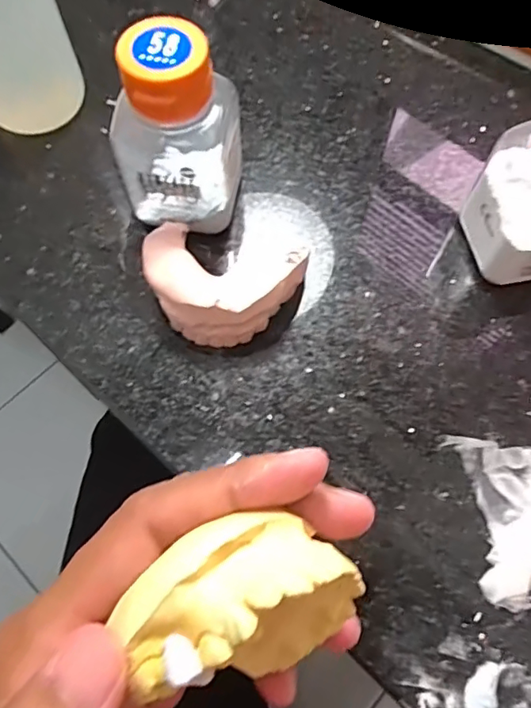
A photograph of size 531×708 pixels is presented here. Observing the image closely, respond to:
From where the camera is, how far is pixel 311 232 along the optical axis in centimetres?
22.4

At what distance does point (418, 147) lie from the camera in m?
0.24

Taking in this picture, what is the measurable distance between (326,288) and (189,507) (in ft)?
0.39

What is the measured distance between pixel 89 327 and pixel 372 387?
4.44 inches

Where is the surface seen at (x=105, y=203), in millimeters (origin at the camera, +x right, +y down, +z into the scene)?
(-70, -65, 230)

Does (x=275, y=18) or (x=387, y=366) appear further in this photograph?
(x=275, y=18)

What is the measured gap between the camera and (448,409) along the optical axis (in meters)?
0.20

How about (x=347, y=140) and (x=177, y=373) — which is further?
(x=347, y=140)

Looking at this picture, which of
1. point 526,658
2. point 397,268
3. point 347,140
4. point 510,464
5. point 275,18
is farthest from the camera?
point 275,18

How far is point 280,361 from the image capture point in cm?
20.4

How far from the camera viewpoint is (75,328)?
208 mm

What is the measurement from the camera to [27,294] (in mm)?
212

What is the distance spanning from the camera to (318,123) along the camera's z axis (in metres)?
0.25

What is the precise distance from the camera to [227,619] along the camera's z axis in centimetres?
10.8

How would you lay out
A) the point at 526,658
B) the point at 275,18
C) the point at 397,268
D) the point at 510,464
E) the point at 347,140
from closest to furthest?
the point at 526,658 → the point at 510,464 → the point at 397,268 → the point at 347,140 → the point at 275,18

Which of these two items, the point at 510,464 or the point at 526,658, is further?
the point at 510,464

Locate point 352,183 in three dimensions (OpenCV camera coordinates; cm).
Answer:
(3.9, -7.6, 23.6)

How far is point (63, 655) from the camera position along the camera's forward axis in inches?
4.28

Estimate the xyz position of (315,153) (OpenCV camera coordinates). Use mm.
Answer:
(23, -92, 242)

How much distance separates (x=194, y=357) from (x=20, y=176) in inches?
4.68

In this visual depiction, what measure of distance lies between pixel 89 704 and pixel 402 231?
0.644ft

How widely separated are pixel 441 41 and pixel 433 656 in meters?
0.28

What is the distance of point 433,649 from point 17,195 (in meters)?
0.24
